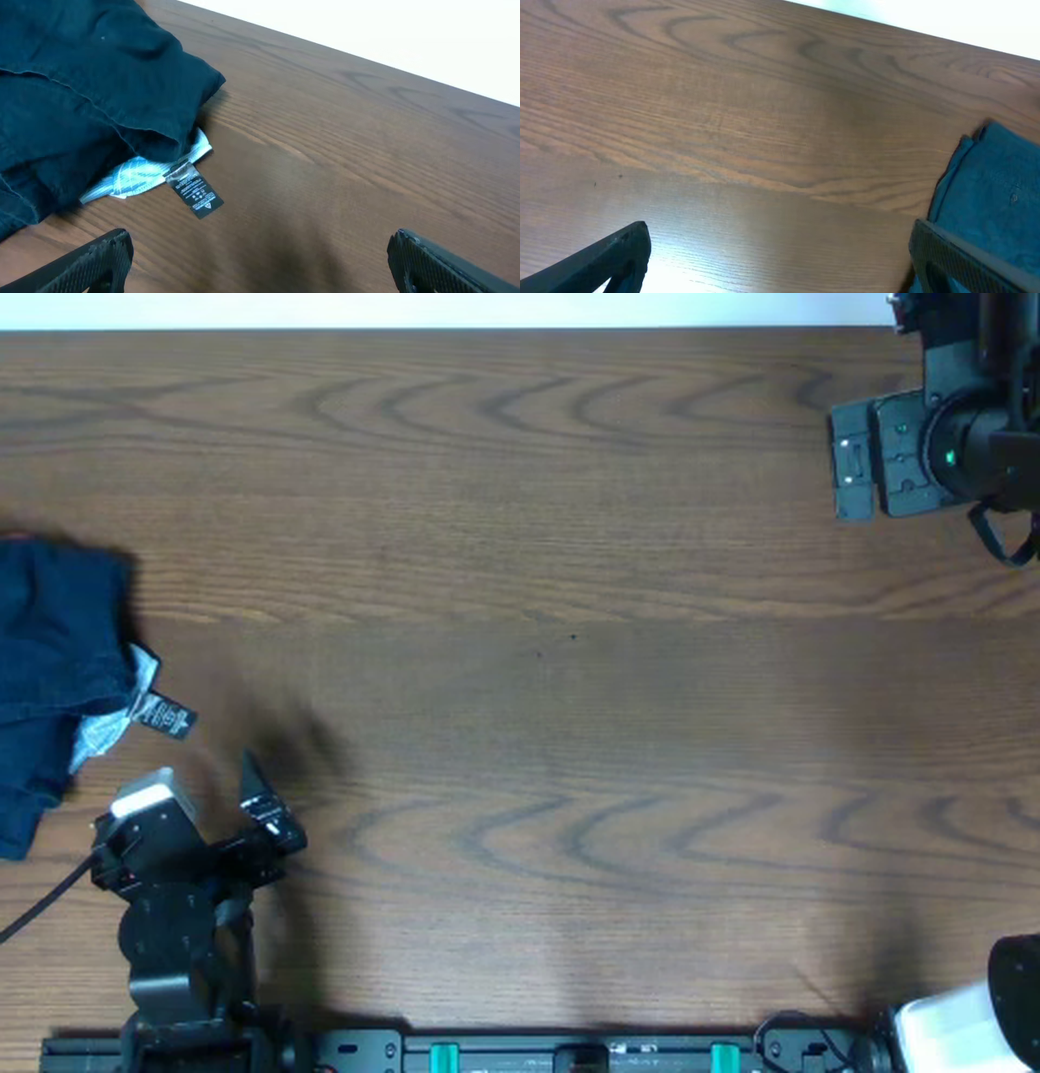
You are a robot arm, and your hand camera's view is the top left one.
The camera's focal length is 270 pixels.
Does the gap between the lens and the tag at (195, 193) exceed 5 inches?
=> yes
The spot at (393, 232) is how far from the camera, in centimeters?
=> ~27.0 centimeters
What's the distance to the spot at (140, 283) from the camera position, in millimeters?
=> ~205 millimeters
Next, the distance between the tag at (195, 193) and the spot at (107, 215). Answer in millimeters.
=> ~78 millimeters
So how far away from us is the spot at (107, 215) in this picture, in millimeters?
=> ~239 millimeters
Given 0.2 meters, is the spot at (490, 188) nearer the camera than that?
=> no
